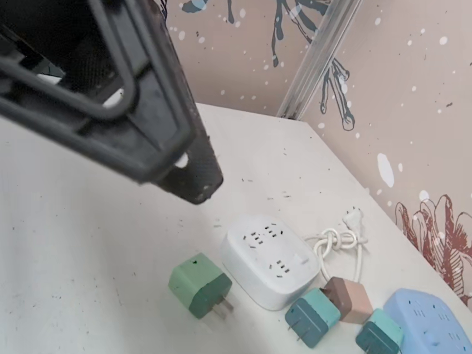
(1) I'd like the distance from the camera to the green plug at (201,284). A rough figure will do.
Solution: 0.34 m
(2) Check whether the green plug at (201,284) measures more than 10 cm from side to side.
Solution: nope
